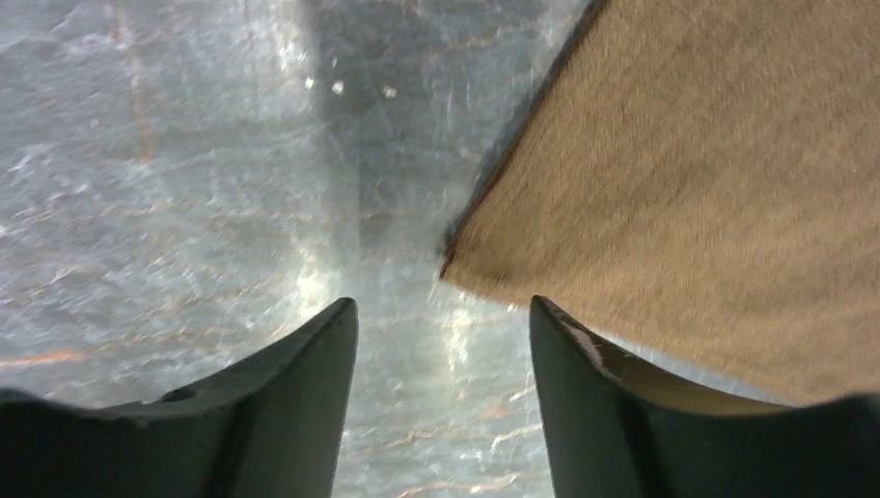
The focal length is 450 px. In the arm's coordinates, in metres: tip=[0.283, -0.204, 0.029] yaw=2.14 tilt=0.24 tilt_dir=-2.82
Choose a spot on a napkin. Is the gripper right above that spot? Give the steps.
Napkin: pixel (706, 175)
Going straight down, the gripper lands at: (438, 272)
Gap right in the image ≈ 0.086 m
Gap up in the image ≈ 0.038 m
Image right, in the arm's axes = (cos(yaw), sin(yaw)) = (cos(2.14), sin(2.14)) = (-0.539, 0.842)
Image up, in the arm's axes = (-sin(yaw), cos(yaw)) = (-0.842, -0.539)
Move = gap right × image right + gap up × image up = 0.086 × (-0.539, 0.842) + 0.038 × (-0.842, -0.539) = (-0.078, 0.052) m
New position = tip + move = (0.283, -0.204) + (-0.078, 0.052) = (0.205, -0.152) m
Length of the move = √((-0.078)² + 0.052²) = 0.094 m
Lined up (within 0.02 m)? 0.094 ≥ 0.02, so no
